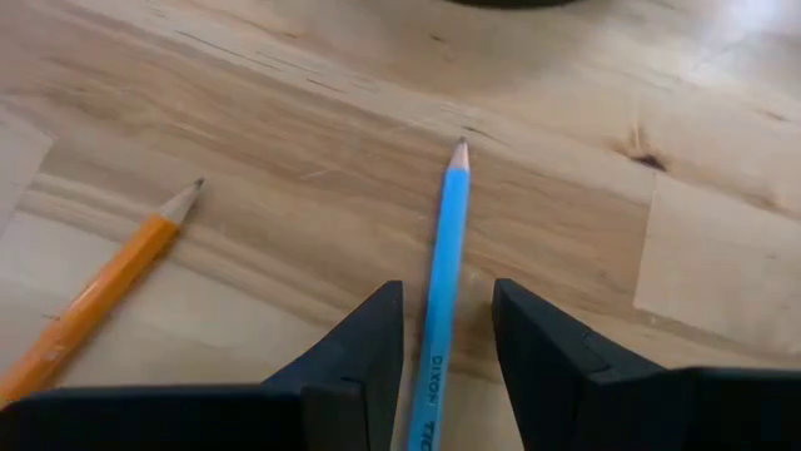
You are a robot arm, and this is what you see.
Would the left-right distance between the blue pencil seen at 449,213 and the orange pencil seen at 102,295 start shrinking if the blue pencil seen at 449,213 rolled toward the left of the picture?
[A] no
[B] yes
[B]
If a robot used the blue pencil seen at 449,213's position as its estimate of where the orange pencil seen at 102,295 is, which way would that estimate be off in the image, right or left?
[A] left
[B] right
[B]
